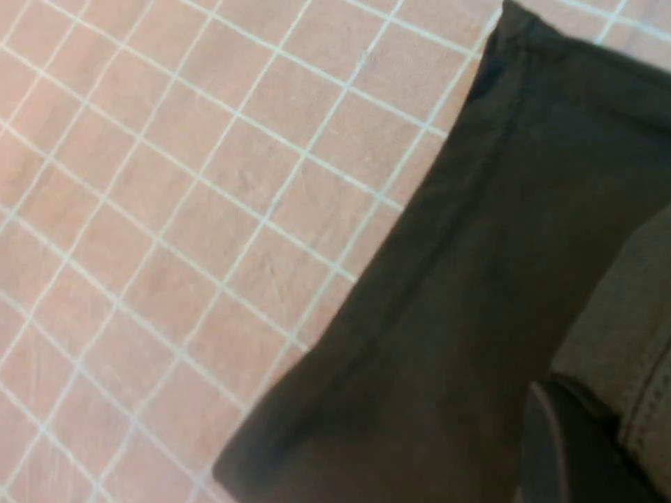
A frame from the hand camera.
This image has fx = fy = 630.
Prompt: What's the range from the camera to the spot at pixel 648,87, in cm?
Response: 25.8 cm

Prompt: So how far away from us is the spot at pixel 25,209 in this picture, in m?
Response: 0.392 m

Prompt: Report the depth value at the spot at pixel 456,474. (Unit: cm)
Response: 25.7 cm

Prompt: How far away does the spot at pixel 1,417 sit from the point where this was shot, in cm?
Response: 36.6 cm

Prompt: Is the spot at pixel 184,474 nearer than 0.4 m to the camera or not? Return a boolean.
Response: true

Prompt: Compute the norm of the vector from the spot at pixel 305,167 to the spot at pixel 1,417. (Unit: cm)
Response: 22.8 cm

